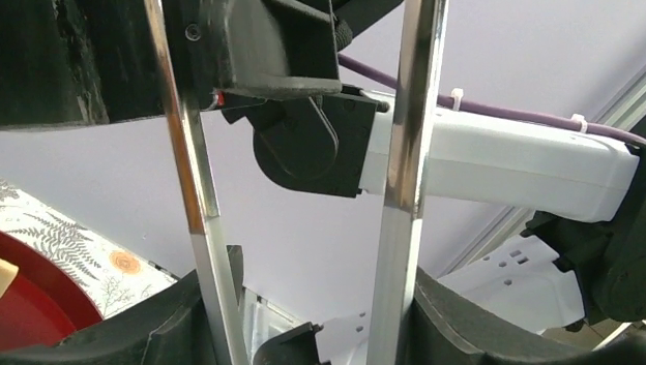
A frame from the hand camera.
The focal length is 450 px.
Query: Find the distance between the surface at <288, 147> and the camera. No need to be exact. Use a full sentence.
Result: Seen from the camera, the surface at <288, 147> lies at a depth of 235 millimeters.
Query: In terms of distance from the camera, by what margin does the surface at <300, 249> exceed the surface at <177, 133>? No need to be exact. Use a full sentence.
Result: The front-to-back separation from the surface at <177, 133> back to the surface at <300, 249> is 577 millimeters.
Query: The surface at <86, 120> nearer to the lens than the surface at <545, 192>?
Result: yep
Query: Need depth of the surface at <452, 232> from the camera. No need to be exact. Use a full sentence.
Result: The surface at <452, 232> appears at a camera distance of 701 millimeters.
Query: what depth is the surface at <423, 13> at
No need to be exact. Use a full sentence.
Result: In this image, the depth of the surface at <423, 13> is roughly 85 millimeters.
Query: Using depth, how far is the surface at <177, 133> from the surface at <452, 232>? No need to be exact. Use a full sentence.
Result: Measured in 3D, the distance from the surface at <177, 133> to the surface at <452, 232> is 663 millimeters.
